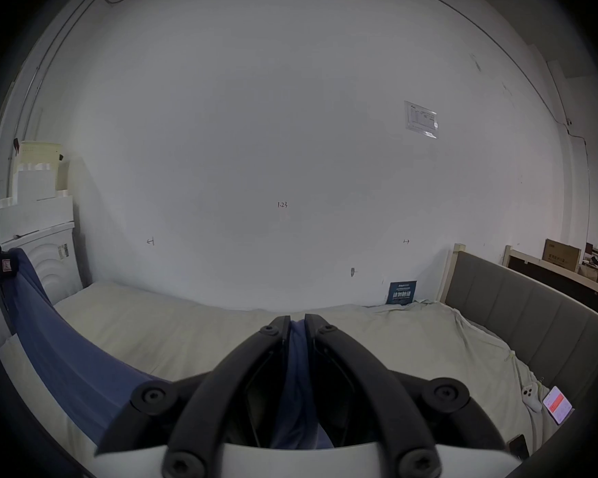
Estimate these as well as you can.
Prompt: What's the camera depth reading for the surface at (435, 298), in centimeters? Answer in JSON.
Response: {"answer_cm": 95.2}

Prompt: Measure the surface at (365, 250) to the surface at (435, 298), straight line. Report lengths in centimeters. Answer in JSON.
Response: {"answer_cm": 61.1}

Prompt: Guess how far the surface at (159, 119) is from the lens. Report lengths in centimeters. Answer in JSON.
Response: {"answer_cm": 64.1}

